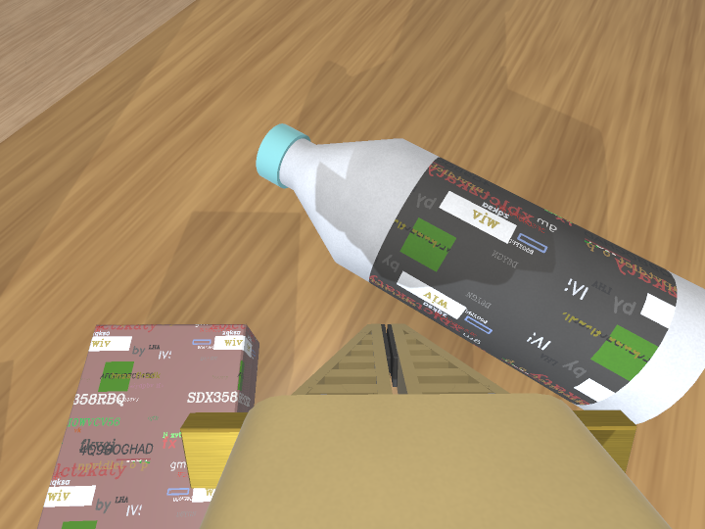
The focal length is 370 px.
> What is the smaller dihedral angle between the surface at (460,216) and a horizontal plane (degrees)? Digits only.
12
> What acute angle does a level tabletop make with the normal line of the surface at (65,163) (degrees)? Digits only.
90
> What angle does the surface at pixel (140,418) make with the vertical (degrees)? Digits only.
90
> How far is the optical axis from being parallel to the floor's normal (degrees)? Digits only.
26
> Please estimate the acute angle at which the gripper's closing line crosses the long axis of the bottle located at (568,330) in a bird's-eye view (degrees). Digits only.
32
